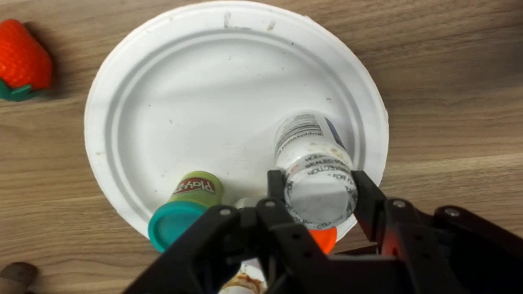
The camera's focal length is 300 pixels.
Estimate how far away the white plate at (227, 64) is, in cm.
20.5
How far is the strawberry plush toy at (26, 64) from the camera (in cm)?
18.9
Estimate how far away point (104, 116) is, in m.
0.205
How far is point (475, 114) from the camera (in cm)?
21.9
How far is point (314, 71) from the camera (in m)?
0.196
